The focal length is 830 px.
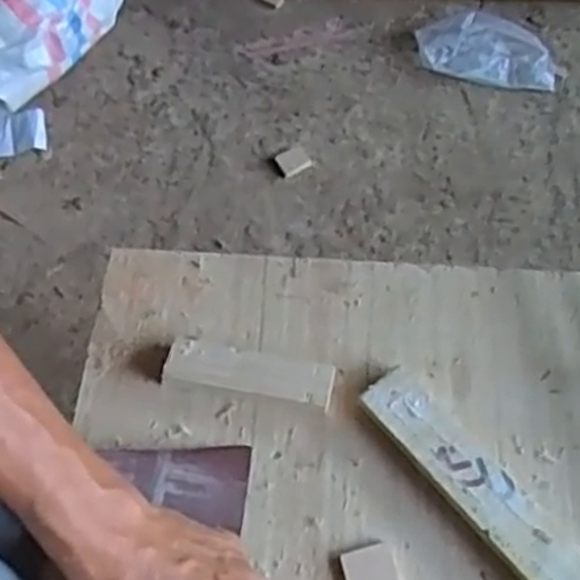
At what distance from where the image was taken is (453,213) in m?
1.658

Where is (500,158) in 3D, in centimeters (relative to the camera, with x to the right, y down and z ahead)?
(45.5, -28.4, 174.2)

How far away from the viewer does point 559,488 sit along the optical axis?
56.6 centimetres

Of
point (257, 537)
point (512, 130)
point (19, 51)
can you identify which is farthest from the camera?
point (512, 130)

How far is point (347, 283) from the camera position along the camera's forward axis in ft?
2.101

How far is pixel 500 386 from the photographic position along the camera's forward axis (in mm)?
601

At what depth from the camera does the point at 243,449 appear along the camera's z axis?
0.575 meters

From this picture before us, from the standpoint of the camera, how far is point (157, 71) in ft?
6.015

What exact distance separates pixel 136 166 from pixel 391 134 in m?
0.543

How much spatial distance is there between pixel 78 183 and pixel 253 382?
1216mm

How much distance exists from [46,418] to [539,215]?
141.7cm

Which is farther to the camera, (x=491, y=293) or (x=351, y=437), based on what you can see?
(x=491, y=293)

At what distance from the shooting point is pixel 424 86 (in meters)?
1.849

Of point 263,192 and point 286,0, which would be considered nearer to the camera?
point 263,192

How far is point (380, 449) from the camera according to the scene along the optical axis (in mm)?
576

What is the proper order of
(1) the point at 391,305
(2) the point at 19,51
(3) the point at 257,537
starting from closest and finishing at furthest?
(3) the point at 257,537
(1) the point at 391,305
(2) the point at 19,51

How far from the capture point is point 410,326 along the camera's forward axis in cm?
62.4

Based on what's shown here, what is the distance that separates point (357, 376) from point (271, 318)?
79 mm

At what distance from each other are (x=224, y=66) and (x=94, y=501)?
1536mm

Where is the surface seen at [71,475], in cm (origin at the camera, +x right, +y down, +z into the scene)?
(-10.8, 9.2, 42.9)

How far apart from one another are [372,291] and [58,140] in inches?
50.86

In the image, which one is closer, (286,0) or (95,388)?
(95,388)

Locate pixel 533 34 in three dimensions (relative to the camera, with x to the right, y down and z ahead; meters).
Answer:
(0.569, -0.597, 1.862)
